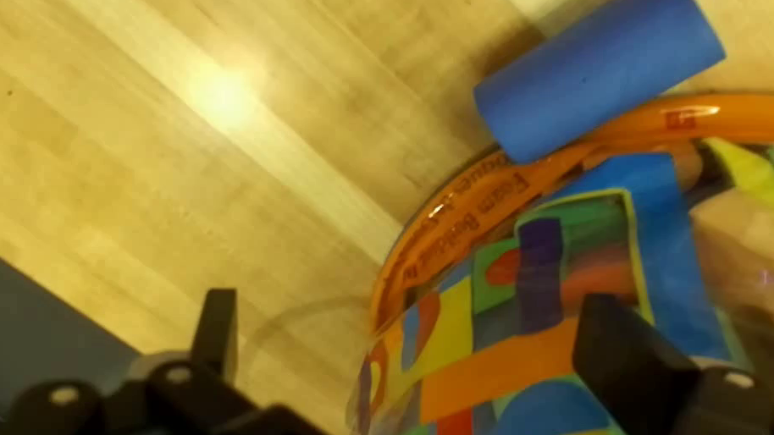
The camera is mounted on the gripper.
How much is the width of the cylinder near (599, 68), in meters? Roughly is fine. Approximately 0.04 meters.
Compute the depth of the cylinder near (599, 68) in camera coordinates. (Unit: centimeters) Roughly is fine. Roughly 21 centimeters.
